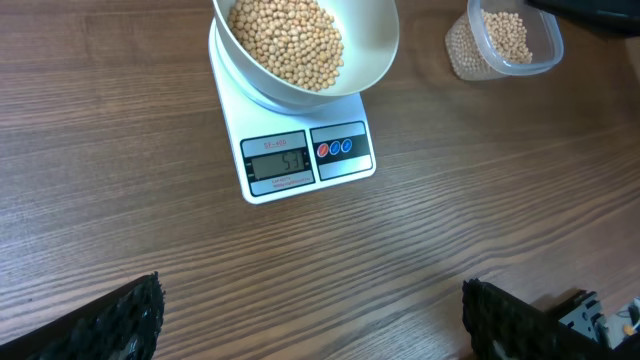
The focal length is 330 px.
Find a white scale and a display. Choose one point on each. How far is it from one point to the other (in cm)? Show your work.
White scale: pixel (303, 153), depth: about 32.8 cm
Display: pixel (285, 163), depth: about 31.9 cm
Offset across the image: about 2.0 cm
Depth offset = 32.8 - 31.9 = 0.9 cm
Distance = sqrt(offset across the image^2 + depth offset^2) = sqrt(2.0^2 + 0.9^2) = 2.2 cm
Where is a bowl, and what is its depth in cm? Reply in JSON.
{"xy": [367, 23], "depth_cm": 32.2}
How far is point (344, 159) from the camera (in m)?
0.35
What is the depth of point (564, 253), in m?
0.49
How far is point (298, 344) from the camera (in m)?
0.31
